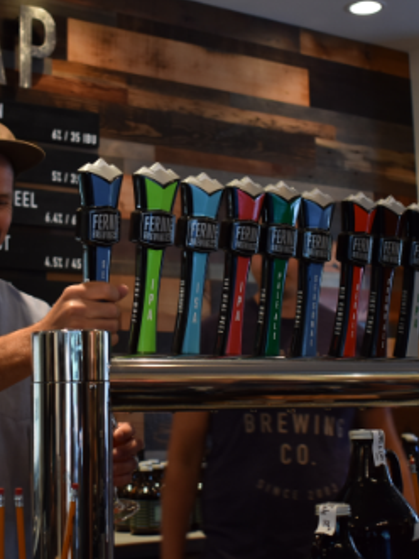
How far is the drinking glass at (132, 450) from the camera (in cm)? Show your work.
Opposite edges: (127, 413), (127, 529)
True size: about 34.8 cm
Size in the image = 529 - 413 = 116 px
Focal length: about 860 px
Distance from the camera = focal length * true size / size in the image = 860 * 34.8 / 116 = 258.0 cm
